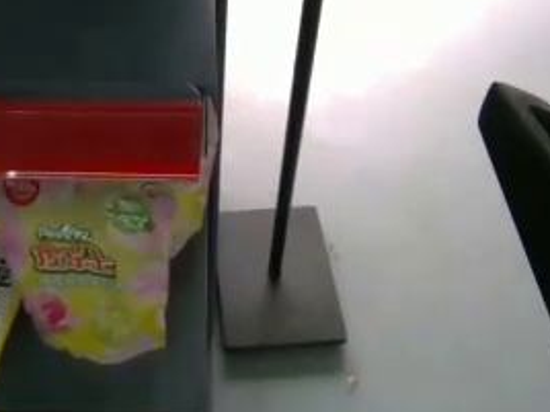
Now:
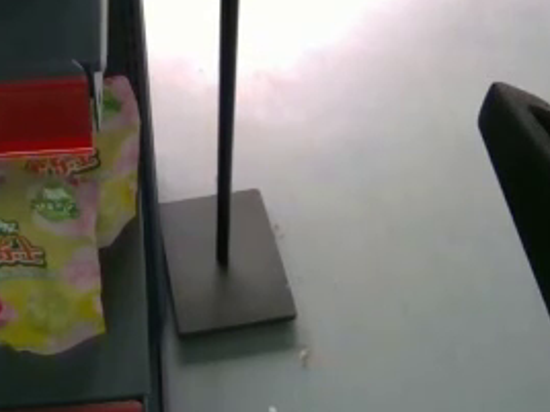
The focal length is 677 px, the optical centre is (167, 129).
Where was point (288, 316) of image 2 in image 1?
[338, 340]
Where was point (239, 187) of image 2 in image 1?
[297, 203]
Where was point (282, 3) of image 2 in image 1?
[350, 17]
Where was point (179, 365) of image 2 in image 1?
[224, 380]
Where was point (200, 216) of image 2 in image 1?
[256, 228]
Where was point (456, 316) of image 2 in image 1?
[515, 357]
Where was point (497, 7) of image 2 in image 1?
out of view
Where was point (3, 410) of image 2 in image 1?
out of view
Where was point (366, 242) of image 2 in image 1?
[424, 271]
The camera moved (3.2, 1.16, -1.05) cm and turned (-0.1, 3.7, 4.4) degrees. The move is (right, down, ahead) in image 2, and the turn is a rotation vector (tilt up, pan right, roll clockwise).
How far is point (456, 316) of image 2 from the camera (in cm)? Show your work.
In image 1: (515, 357)
Lens distortion: small
With the camera's turn undone = (515, 357) rotated by (0.1, -3.7, -4.4) degrees = (477, 324)
Parallax in x = 477 - 456 = 21 px
Pixels from centre = 477 - 167 = 310 px
Depth = (focal length · move right - pixels from centre · move ahead) / parallax = (677 · 3.2 - 310 · (-1.05)) / 21 = (2166.4 - (-325.5)) / 21 = 2491.9 / 21 = 118.7 cm
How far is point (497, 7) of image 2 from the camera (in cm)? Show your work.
In image 1: out of view, so can't triangulate
Depth ≈ 169.6 cm
